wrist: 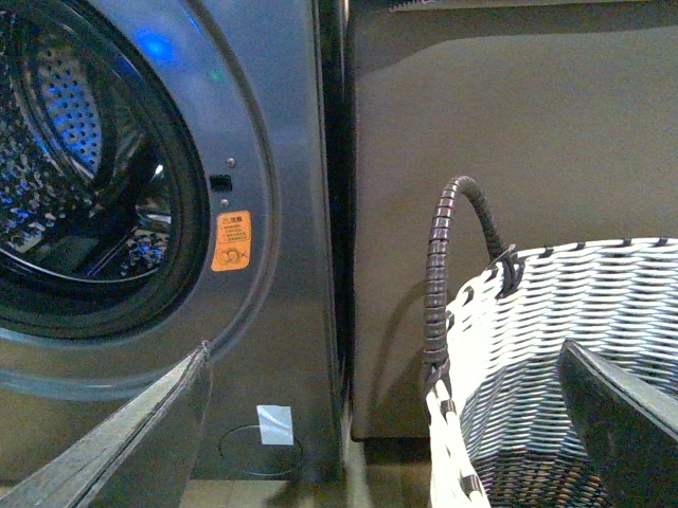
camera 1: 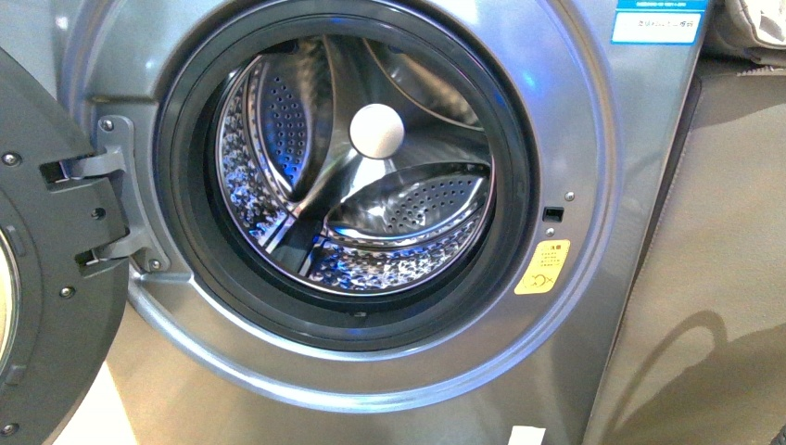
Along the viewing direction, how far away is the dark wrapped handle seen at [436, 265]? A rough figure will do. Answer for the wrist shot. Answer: 219 mm or so.
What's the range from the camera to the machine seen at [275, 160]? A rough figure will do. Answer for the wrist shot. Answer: That's 347 mm.
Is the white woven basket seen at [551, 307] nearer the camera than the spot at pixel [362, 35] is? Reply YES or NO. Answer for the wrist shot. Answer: NO
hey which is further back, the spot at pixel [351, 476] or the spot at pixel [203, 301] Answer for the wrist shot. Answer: Probably the spot at pixel [351, 476].
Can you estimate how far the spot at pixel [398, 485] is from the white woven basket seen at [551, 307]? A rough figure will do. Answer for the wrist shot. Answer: 364 mm
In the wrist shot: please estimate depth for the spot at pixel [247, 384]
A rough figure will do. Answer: I'd say 486 mm.
